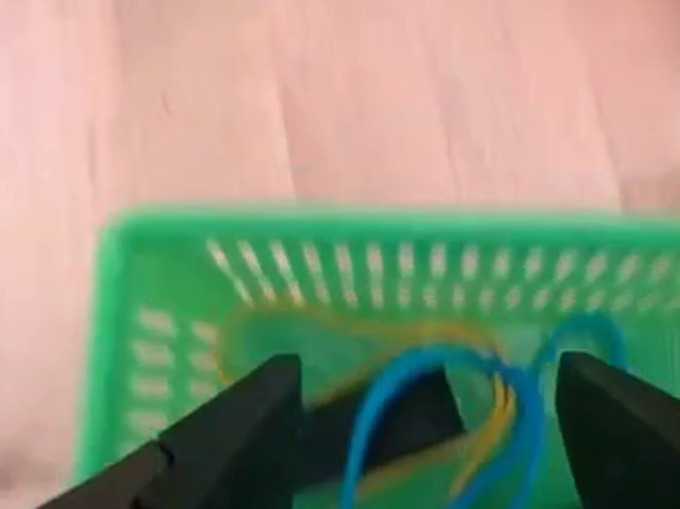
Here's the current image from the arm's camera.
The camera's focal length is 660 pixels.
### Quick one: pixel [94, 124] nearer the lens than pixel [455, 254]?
no

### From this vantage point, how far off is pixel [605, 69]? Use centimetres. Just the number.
19.9

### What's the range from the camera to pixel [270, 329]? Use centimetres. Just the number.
18.4

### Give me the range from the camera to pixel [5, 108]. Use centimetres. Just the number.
20.9

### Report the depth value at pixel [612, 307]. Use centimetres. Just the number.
17.0

